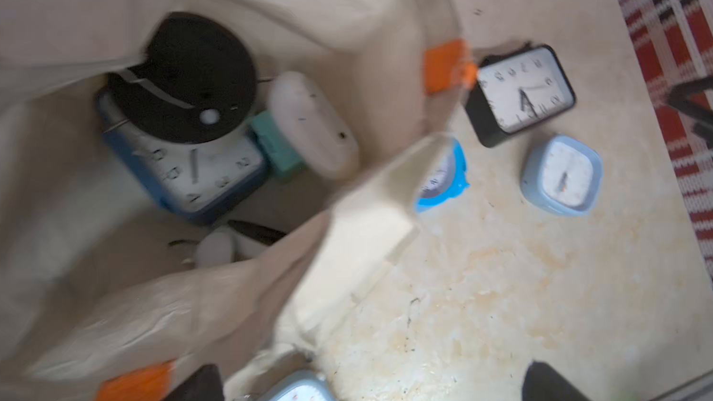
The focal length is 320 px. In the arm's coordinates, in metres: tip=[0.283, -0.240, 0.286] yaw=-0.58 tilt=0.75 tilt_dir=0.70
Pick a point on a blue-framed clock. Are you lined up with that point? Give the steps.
Blue-framed clock: at (196, 179)
Spot straight below the gripper: (306, 313)
Error right in the image ≈ -0.115 m
Error up in the image ≈ 0.122 m
Image right, in the arm's axes = (cos(yaw), sin(yaw)) = (cos(-0.58), sin(-0.58)) = (0.836, -0.548)
Image up, in the arm's axes = (-sin(yaw), cos(yaw)) = (0.548, 0.836)
Move = error right × image right + error up × image up = -0.115 × (0.836, -0.548) + 0.122 × (0.548, 0.836) = (-0.029, 0.165) m
Target = tip + move = (0.283, -0.240) + (-0.029, 0.165) = (0.254, -0.075) m
Distance to move = √((-0.029)² + 0.165²) = 0.168 m
Lined up (within 0.02 m)? 0.168 ≥ 0.02, so no
